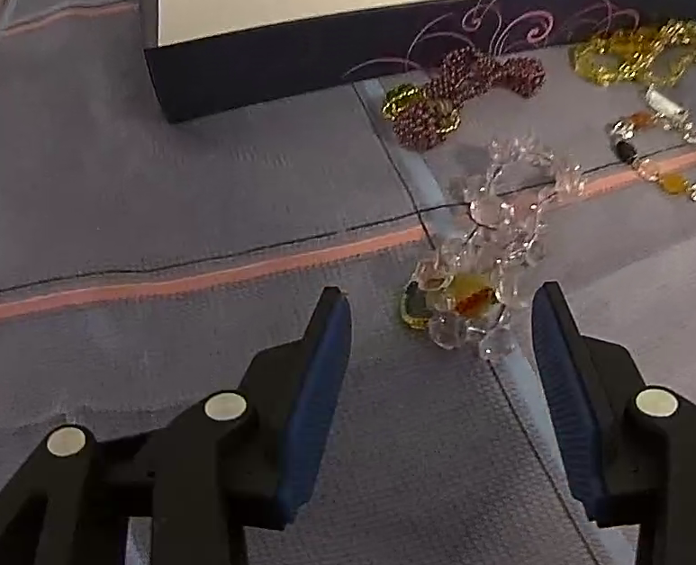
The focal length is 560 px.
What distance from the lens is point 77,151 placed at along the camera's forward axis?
0.574 ft

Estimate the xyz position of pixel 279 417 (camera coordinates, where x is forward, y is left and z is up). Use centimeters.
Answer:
(8.6, 1.1, -2.1)

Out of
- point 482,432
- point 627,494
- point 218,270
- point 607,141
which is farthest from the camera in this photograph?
point 607,141

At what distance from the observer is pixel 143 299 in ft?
0.49

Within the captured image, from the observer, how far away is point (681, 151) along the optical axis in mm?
171

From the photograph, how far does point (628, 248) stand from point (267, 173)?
4.49 inches

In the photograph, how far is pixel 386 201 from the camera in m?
0.16

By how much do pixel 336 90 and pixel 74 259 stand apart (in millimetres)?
107

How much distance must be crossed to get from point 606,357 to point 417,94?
0.391 feet

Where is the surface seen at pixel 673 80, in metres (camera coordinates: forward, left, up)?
(0.187, -0.133, 0.079)

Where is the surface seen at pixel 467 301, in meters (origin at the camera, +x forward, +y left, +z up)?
(0.147, -0.032, -0.006)

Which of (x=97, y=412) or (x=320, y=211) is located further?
(x=320, y=211)

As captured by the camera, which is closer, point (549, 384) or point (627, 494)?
point (627, 494)

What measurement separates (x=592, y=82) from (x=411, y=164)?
0.09 metres

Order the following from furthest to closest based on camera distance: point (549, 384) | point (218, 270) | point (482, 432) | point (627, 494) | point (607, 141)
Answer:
point (607, 141) > point (218, 270) > point (482, 432) > point (549, 384) > point (627, 494)

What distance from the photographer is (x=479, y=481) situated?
0.12m

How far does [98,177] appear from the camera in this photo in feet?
0.56

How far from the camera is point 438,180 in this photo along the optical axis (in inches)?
6.60

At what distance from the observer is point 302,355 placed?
3.90 inches

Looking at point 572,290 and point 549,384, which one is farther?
point 572,290

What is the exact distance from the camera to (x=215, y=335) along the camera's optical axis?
0.471 feet

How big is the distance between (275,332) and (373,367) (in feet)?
0.09

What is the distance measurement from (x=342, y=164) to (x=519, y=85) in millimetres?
74
